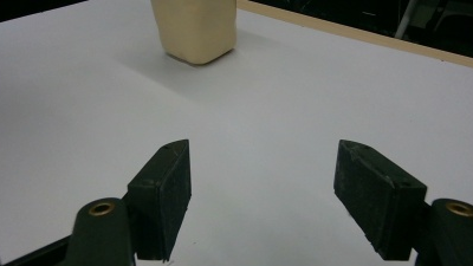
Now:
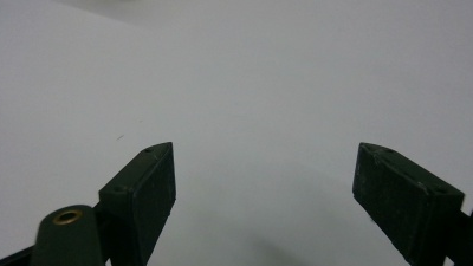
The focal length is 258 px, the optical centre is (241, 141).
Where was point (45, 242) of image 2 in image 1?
on the gripper
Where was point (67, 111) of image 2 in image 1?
hidden
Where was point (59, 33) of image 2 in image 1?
[119, 102]
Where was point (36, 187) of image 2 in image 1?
out of view
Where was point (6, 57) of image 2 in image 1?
[65, 124]
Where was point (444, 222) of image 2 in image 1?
on the gripper
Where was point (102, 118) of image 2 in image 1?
hidden
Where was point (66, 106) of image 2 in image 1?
hidden
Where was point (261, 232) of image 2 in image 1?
out of view
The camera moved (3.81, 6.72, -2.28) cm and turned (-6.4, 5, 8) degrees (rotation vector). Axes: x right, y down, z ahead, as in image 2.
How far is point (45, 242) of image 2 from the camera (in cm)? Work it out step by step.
Match in image 1: it moves with the camera, so can't triangulate
Estimated depth ≈ 5.4 cm
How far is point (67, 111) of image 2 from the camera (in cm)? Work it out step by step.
Match in image 1: hidden, so can't triangulate
Estimated depth ≈ 20.5 cm
